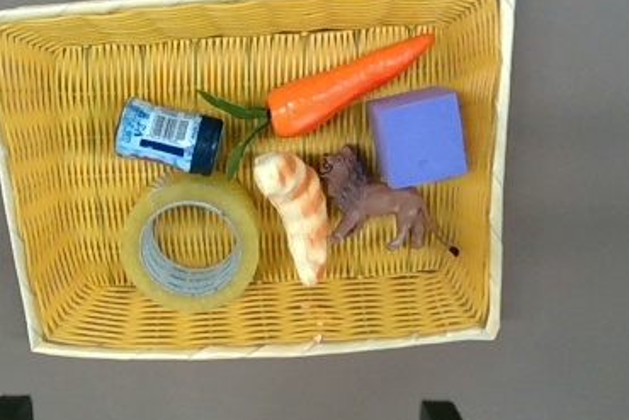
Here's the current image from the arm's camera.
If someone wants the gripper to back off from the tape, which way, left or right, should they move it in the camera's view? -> Right
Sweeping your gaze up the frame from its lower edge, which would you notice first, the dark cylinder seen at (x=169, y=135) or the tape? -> The tape
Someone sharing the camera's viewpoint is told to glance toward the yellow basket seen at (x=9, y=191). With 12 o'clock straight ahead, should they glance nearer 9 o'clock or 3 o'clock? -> 9 o'clock
